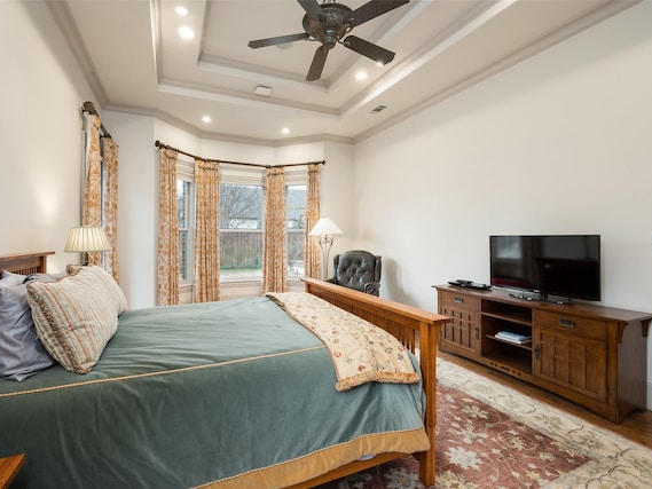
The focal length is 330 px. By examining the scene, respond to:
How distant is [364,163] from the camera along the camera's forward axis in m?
5.42

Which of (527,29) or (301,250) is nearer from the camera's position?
(527,29)

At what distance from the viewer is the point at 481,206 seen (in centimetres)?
355

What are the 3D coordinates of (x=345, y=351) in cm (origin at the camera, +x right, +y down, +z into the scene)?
(9, 50, 156)

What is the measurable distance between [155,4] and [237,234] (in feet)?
11.4

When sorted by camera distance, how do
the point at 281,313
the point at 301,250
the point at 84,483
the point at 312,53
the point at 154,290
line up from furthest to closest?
the point at 301,250
the point at 154,290
the point at 312,53
the point at 281,313
the point at 84,483

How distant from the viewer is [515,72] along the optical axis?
10.6ft

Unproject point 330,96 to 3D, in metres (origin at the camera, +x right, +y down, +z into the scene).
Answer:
(0.06, -1.93, 4.32)

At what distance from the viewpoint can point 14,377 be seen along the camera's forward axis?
1.16 meters

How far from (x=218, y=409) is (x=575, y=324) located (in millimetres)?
2501

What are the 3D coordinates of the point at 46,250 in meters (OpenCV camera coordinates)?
(-2.09, 0.04, 2.43)

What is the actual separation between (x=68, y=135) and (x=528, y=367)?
439 cm

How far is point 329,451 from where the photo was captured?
4.67ft

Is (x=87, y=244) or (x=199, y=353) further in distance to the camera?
(x=87, y=244)

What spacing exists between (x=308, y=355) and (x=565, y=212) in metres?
2.64

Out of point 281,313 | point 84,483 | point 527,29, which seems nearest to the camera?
point 84,483

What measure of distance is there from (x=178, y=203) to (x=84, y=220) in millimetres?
1784

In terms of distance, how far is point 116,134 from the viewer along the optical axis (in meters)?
4.12

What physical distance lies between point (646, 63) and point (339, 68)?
8.74ft

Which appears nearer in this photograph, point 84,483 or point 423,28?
point 84,483

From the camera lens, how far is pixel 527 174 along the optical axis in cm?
314

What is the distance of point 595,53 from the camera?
2.67 metres

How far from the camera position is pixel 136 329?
1.87 m
